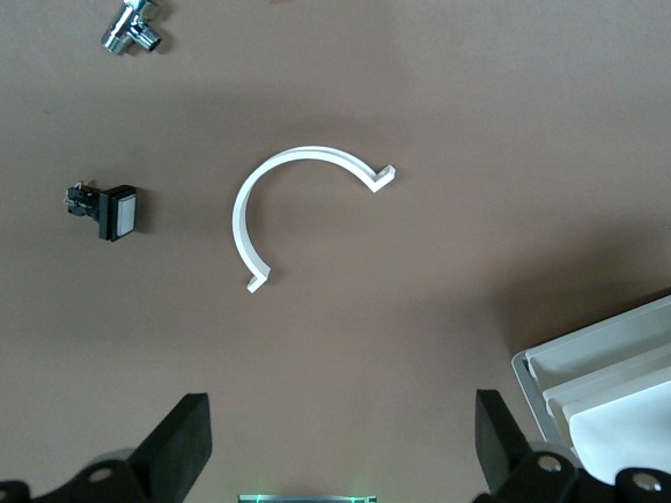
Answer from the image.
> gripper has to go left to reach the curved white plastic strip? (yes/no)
yes
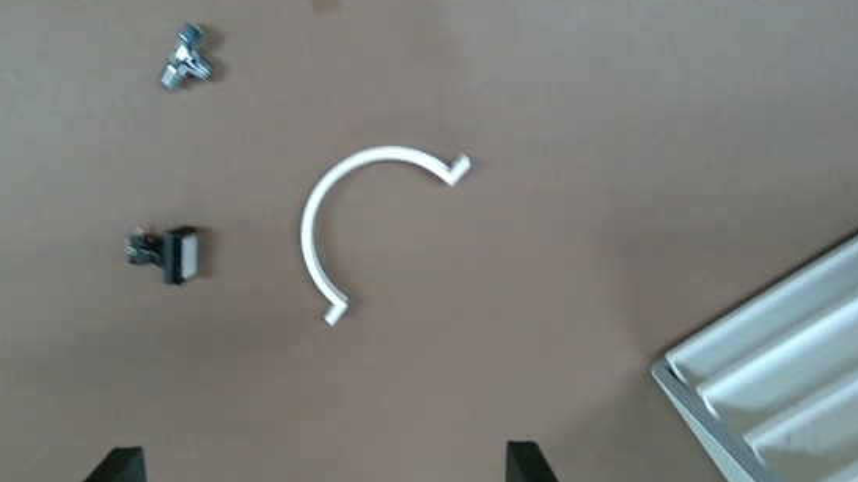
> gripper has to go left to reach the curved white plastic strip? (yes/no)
no
